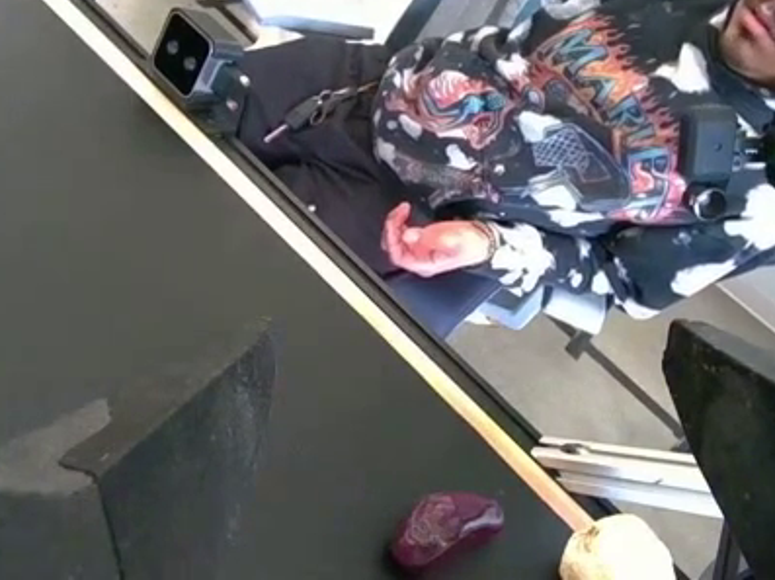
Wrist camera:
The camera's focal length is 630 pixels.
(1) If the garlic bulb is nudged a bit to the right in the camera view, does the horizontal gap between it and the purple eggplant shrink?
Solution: no
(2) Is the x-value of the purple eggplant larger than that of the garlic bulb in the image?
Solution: no
